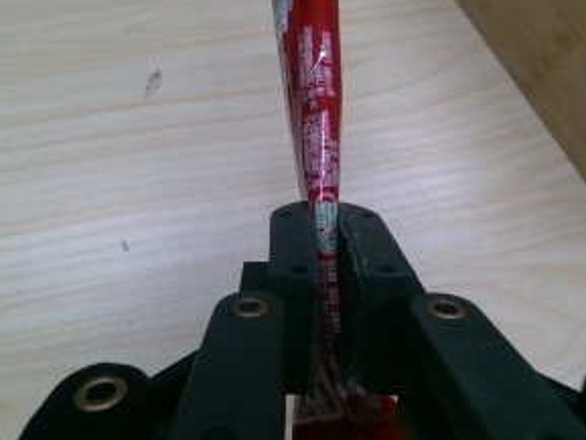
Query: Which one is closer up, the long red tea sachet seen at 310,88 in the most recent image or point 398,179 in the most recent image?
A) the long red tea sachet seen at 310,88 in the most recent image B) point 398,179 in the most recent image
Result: A
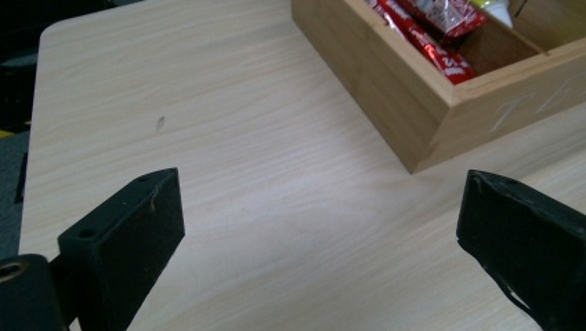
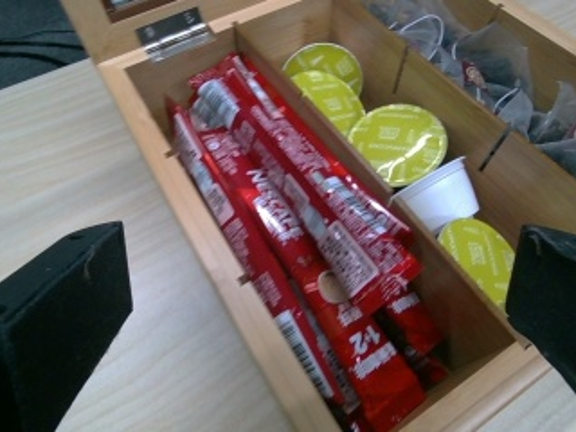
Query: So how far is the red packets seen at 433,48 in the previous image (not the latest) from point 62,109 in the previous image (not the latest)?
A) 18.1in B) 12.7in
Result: B
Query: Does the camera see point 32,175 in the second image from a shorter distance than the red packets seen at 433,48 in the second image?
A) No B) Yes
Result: A
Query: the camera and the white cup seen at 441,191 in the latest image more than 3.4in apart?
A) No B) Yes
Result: B
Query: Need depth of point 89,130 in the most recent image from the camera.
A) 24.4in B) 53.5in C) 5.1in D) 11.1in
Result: D
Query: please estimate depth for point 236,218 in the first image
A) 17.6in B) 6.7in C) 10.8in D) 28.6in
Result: B
